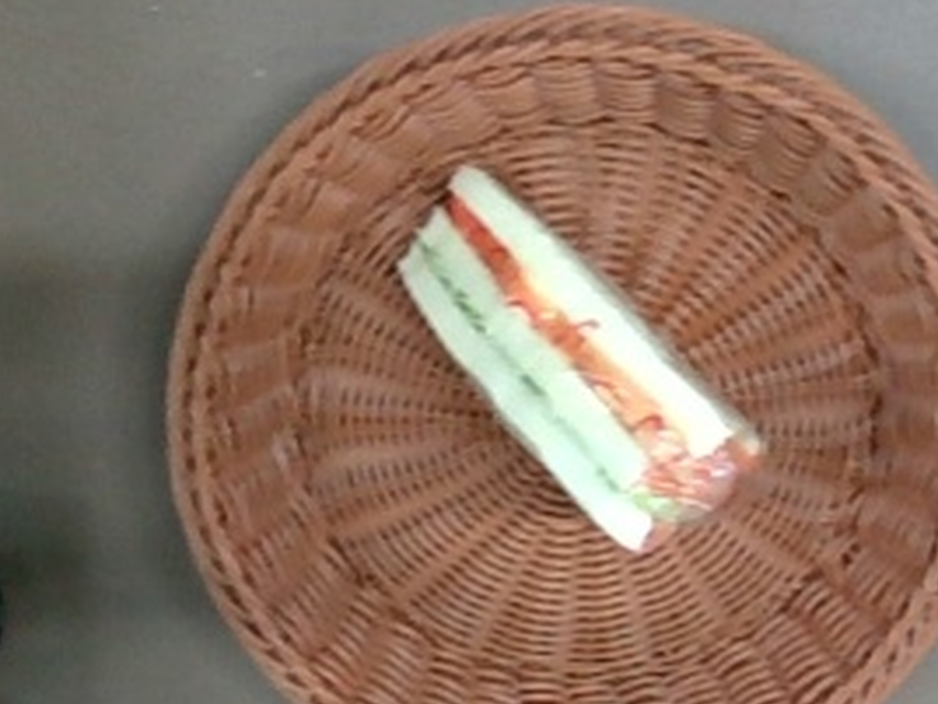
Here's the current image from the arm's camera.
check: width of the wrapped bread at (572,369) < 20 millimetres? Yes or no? no
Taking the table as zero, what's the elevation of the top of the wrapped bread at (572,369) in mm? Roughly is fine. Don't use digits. one hundred thirty-one millimetres
